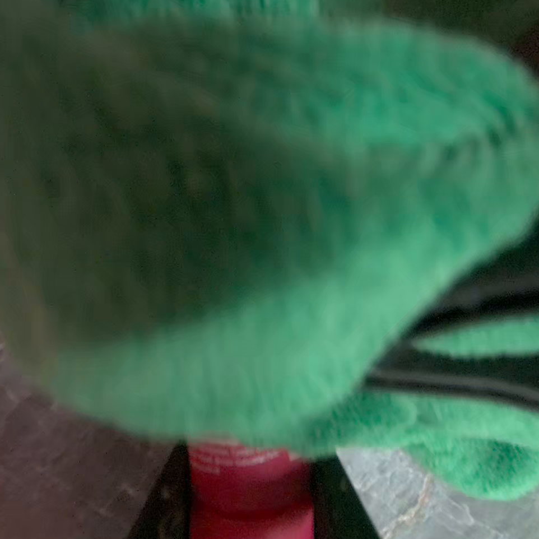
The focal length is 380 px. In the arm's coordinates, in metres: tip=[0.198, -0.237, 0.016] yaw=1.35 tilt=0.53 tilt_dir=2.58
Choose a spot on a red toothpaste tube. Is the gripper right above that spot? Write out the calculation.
Red toothpaste tube: pixel (249, 526)
Where the gripper would land: (252, 456)
Gap right in the image ≈ -0.005 m
Gap up in the image ≈ -0.001 m
Image right, in the arm's axes = (cos(yaw), sin(yaw)) = (cos(1.35), sin(1.35)) = (0.219, 0.976)
Image up, in the arm's axes = (-sin(yaw), cos(yaw)) = (-0.976, 0.219)
Move = gap right × image right + gap up × image up = -0.005 × (0.219, 0.976) + (-0.001) × (-0.976, 0.219) = (0.000, -0.005) m
Target = tip + move = (0.198, -0.237) + (0.000, -0.005) = (0.198, -0.242) m
Length of the move = √(0.000² + (-0.005)²) = 0.005 m
Lined up (within 0.02 m)? 0.005 < 0.02, so yes
